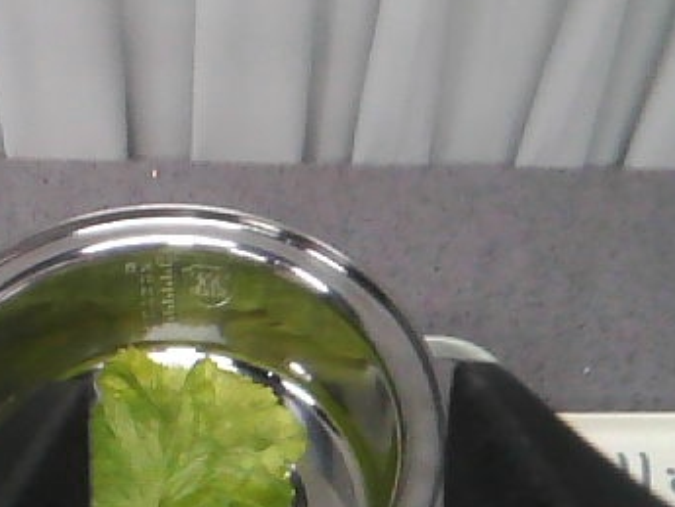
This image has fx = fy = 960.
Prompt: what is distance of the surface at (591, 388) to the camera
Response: From where the picture was taken, the surface at (591, 388) is about 24 inches away.

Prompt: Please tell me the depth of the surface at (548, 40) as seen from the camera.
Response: Relative to the camera, the surface at (548, 40) sits at a depth of 27 inches.

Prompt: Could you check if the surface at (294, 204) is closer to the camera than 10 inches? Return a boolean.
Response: False

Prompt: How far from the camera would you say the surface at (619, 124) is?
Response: Seen from the camera, the surface at (619, 124) lies at a depth of 30 inches.

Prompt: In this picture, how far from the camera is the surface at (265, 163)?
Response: The camera sees the surface at (265, 163) at a depth of 29 inches.

